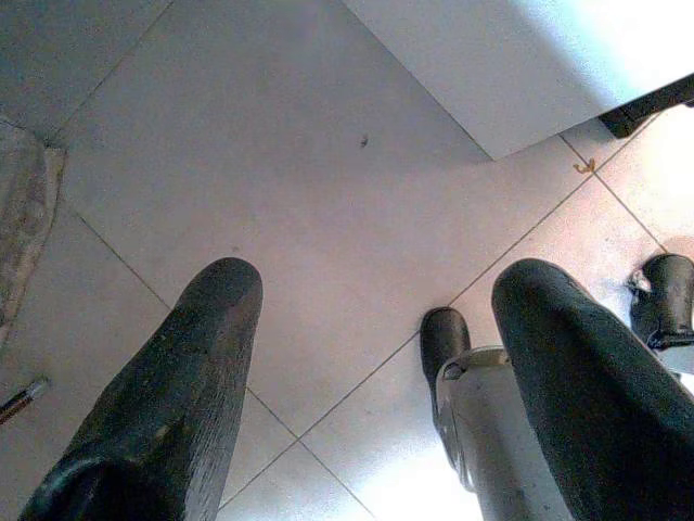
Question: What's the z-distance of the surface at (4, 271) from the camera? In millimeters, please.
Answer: Somewhere near 645 mm.

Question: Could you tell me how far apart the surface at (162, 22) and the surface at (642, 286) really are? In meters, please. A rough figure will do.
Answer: Looks like 0.75 m.

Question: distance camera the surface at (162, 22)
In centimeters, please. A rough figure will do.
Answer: Depth: 61 cm.

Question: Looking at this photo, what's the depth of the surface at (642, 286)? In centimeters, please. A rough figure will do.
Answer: Roughly 58 cm.

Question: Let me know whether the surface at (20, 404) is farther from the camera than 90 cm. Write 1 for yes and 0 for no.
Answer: 0

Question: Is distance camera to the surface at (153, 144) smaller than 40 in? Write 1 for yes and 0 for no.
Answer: 1

